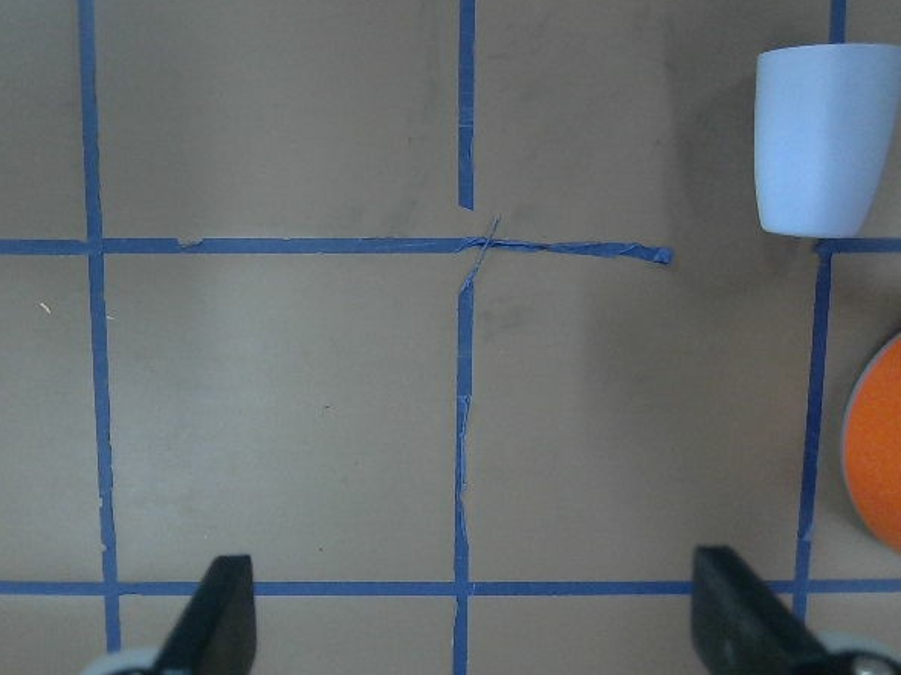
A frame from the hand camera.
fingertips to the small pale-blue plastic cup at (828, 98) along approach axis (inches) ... 9.9
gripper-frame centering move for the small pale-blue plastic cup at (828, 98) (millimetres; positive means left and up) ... (-216, 148)
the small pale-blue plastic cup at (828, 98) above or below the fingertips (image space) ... above
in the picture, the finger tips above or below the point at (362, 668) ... above
